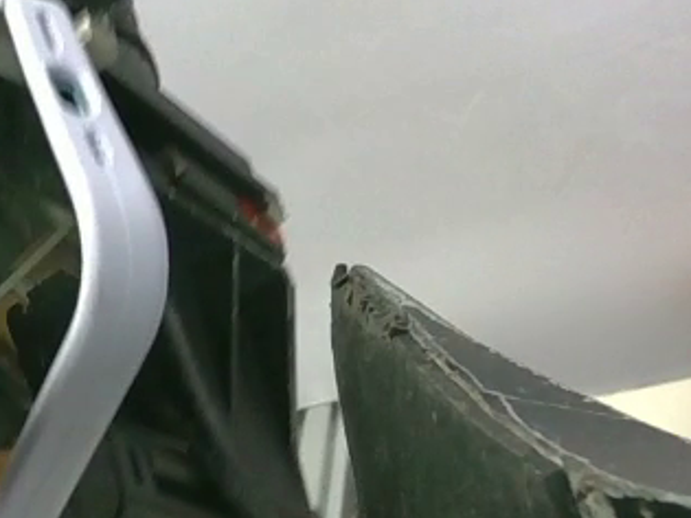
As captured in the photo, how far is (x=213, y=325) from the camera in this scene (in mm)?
235

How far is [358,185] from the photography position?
68.1 centimetres

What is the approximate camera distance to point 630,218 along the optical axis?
67.8 cm

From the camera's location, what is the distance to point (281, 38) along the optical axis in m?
0.623

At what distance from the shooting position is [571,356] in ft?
2.432

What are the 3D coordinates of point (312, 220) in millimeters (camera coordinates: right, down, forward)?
(-26, -29, 701)

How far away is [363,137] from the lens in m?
0.661

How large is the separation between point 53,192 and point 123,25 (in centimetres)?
9.0

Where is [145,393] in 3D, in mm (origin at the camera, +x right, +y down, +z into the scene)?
(-45, 30, 211)

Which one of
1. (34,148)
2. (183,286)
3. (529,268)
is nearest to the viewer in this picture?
(34,148)

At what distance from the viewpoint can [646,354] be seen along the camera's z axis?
28.66 inches

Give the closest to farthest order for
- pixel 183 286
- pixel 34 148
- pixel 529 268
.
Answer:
pixel 34 148
pixel 183 286
pixel 529 268

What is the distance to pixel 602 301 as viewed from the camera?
2.347 feet

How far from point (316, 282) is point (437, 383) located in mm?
631

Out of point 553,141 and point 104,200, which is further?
point 553,141

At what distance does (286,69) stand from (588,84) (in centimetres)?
18.9

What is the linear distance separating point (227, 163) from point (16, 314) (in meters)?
0.072

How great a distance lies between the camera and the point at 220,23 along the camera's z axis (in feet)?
2.034

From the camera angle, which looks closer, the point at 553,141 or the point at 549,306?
the point at 553,141

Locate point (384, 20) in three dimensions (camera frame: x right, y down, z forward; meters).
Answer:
(0.023, -0.152, 0.613)

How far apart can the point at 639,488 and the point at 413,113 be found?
590 millimetres

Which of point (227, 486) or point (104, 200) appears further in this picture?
point (227, 486)

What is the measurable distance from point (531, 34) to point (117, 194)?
0.523 m
